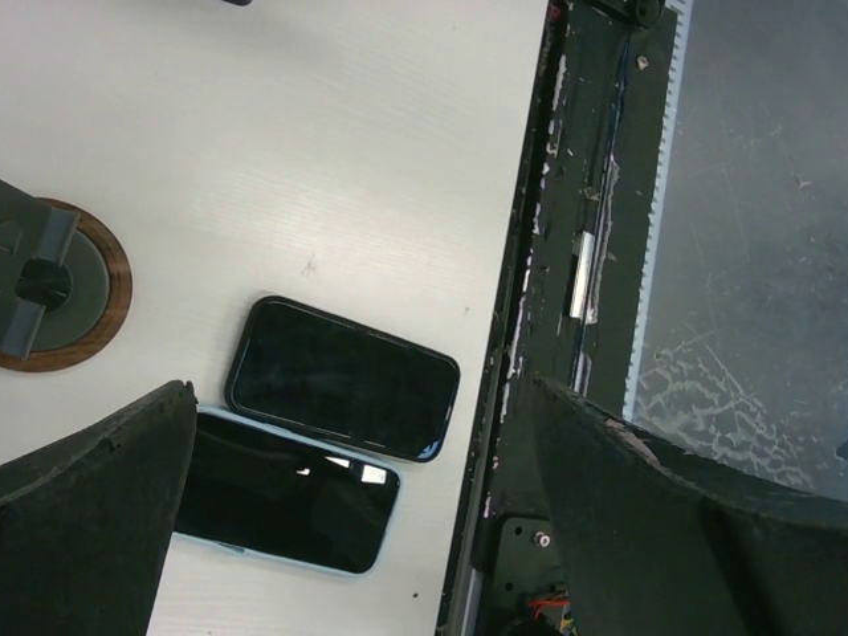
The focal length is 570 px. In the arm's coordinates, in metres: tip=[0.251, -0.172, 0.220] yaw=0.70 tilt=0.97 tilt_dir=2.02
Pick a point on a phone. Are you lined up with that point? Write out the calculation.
Phone: at (329, 378)
Spot straight below the gripper: (245, 364)
Gap right in the picture ≈ 0.053 m
Gap up in the picture ≈ -0.009 m
Picture right, in the arm's axes = (cos(yaw), sin(yaw)) = (cos(0.70), sin(0.70)) = (0.765, 0.644)
Picture up, in the arm's axes = (-sin(yaw), cos(yaw)) = (-0.644, 0.765)
Move = gap right × picture right + gap up × picture up = 0.053 × (0.765, 0.644) + (-0.009) × (-0.644, 0.765) = (0.046, 0.027) m
Goal = tip + move = (0.251, -0.172) + (0.046, 0.027) = (0.297, -0.145) m
Distance to move = √(0.046² + 0.027²) = 0.053 m
Lined up (within 0.02 m)? 0.053 ≥ 0.02, so no
